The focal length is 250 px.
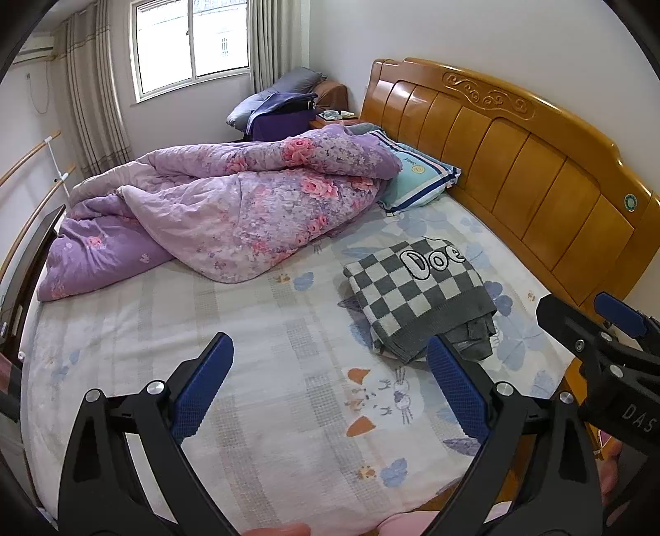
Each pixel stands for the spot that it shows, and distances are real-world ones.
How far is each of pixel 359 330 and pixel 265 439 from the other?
0.358m

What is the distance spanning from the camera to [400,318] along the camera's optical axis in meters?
0.584

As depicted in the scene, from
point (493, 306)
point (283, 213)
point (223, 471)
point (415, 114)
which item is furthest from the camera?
point (415, 114)

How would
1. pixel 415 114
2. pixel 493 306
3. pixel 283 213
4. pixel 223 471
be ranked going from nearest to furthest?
pixel 223 471 → pixel 493 306 → pixel 283 213 → pixel 415 114

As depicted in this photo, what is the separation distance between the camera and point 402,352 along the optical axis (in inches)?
21.56

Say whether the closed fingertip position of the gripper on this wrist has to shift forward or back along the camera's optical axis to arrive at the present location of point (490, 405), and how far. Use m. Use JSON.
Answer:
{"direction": "back", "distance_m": 0.062}

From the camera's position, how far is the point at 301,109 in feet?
5.975

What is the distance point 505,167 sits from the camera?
2.518 ft

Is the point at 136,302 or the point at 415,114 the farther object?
the point at 415,114

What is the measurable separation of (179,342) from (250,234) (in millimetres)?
384

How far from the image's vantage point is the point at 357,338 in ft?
2.049

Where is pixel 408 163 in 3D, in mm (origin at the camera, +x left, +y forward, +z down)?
(-359, 1064, -483)

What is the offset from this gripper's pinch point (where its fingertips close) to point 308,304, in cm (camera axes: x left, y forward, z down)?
(6.2, 56.3, 6.7)

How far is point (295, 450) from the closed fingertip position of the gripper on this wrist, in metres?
0.475

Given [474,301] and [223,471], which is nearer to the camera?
[223,471]

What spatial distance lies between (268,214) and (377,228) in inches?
15.77

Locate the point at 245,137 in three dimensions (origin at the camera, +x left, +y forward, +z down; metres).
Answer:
(0.796, 2.044, -1.212)

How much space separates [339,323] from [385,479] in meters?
0.415

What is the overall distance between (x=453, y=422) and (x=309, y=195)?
771 millimetres

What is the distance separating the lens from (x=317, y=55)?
6.809ft

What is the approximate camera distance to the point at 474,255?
2.706ft

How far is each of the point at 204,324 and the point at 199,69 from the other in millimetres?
3016

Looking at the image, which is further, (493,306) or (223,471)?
(493,306)

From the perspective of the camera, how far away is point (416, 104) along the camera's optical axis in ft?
3.609

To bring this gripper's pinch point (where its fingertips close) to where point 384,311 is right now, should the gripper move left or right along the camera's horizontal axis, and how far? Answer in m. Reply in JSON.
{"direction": "right", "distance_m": 0.131}

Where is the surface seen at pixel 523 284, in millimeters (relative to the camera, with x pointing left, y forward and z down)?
(-702, 727, 60)

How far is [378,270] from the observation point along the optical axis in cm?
67.2
